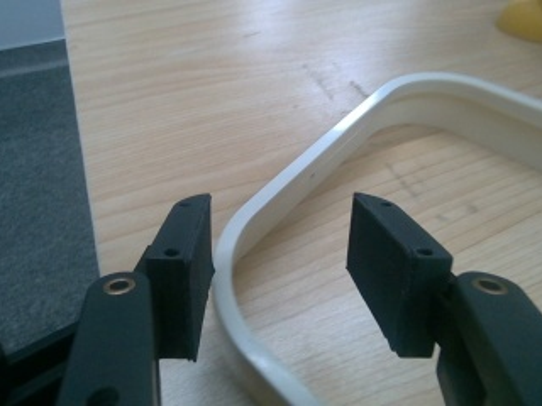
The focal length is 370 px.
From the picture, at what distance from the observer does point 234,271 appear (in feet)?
0.51

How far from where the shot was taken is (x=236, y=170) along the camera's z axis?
191mm

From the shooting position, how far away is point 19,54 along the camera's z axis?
1.26 meters

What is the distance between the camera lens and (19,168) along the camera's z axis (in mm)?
987

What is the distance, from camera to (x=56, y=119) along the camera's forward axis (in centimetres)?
111.9

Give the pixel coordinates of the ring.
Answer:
(292,193)

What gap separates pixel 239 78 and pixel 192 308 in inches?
7.80

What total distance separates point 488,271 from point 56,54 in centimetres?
156.7

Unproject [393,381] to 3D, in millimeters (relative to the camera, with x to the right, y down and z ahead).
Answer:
(43, 63, 132)

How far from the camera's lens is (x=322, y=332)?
0.14 m

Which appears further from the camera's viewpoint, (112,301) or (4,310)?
(4,310)

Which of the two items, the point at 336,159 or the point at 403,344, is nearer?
the point at 403,344

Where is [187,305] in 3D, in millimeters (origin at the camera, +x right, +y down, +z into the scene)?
(-17, 21, 73)

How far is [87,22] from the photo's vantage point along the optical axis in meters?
0.29

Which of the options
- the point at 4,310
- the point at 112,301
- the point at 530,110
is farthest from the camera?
the point at 4,310

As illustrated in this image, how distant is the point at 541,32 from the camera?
0.905 feet

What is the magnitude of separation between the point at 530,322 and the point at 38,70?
5.239 feet

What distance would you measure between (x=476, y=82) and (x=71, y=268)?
86.0 cm
